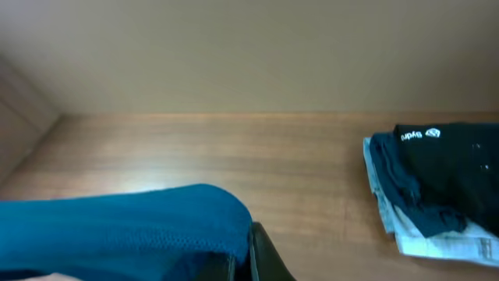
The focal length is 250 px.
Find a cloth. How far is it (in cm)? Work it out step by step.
Pixel: (435, 218)
Edges: (370, 143), (446, 231)
Size in the image = √((446 − 370)² + (231 − 143)²) = 116 px
Physical size ≈ 22.7 cm
Depth = focal length × physical size ÷ size in the image = 250 × 22.7 ÷ 116 = 48.9 cm
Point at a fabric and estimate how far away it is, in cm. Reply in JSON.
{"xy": [451, 158], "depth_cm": 46.0}
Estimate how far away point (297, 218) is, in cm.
59.1
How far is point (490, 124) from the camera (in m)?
0.489
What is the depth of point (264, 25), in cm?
59.9
